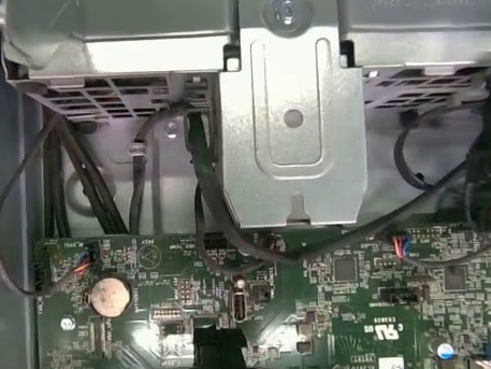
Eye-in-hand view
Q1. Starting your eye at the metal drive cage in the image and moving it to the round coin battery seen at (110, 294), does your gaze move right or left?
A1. Left

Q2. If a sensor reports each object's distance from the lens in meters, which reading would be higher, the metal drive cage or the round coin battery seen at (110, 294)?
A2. The round coin battery

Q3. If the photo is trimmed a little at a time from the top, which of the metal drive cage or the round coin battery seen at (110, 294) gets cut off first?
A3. The metal drive cage

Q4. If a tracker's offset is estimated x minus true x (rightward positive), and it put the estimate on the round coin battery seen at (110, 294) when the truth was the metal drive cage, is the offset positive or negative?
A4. Negative

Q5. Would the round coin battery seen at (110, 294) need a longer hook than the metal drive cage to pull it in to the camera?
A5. Yes

